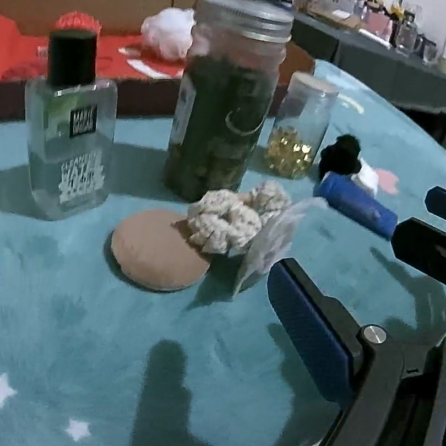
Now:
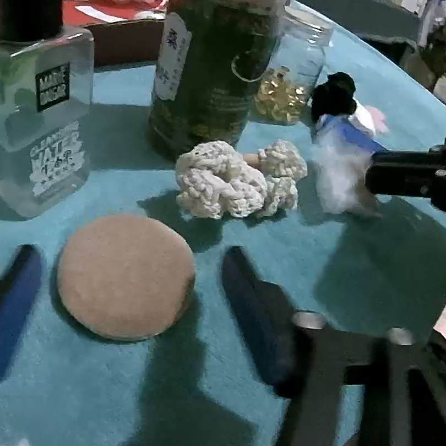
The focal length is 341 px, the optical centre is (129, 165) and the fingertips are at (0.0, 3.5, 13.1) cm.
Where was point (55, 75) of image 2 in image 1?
[86, 112]
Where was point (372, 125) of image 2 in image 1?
[375, 185]
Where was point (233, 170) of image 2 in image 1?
[234, 212]
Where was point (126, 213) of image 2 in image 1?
[135, 229]
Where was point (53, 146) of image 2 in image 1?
[79, 166]
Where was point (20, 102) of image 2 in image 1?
[61, 131]
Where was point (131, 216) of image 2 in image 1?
[138, 232]
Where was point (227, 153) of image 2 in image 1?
[229, 199]
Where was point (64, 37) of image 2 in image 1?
[95, 85]
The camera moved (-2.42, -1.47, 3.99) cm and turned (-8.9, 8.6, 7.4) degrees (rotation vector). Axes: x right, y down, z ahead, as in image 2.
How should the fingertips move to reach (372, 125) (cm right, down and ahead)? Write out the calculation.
In image 1: (375, 185)
Lens distortion: noticeable, but triangulation still works here
With the camera's turn undone = (375, 185) rotated by (8.9, -8.6, -7.4) degrees = (303, 106)
Parallax in x = 303 − 372 = -69 px
Pixels from centre = 303 − 129 = 174 px
Depth = (focal length × move right − pixels from centre × move ahead) / parallax = (341 × (-2.42) − 174 × 3.99) / (-69) = (-825.22 − 694.26) / (-69) = -1519.48 / (-69) = 22.0 cm
Right of the camera ≈ 19.4 cm
Down from the camera ≈ -3.1 cm
From the fingertips = (right, down, depth) − fingertips = (19.4, -3.1, 22.0) − (0.0, 3.5, 13.1) = (19.4, -6.6, 8.9) cm
Would closing now pinch that exact spot? no
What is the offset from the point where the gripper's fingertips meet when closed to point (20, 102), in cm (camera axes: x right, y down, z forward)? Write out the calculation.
In image 1: (61, 131)
Lens distortion: too large to triangulate
Depth ≈ 11.3 cm
Right of the camera ≈ -3.8 cm
Down from the camera ≈ -2.2 cm
From the fingertips = (right, down, depth) − fingertips = (-3.8, -2.2, 11.3) − (0.0, 3.5, 13.1) = (-3.8, -5.7, -1.8) cm
Would closing now pinch that exact spot? no
